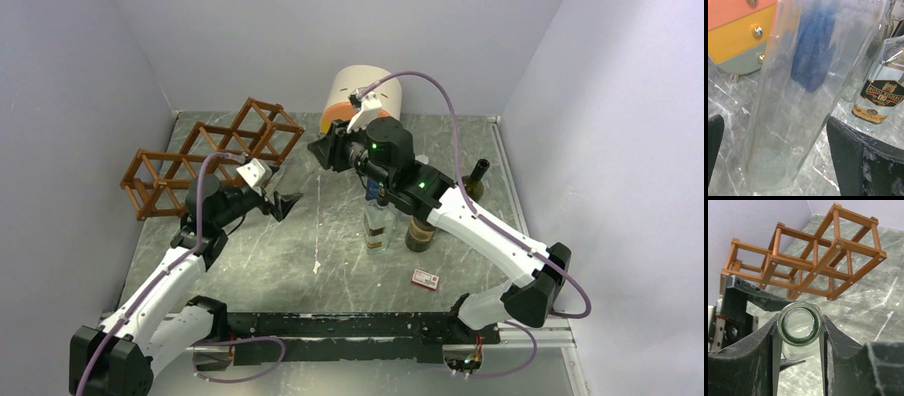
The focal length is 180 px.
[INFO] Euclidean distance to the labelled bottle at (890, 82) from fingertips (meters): 0.209
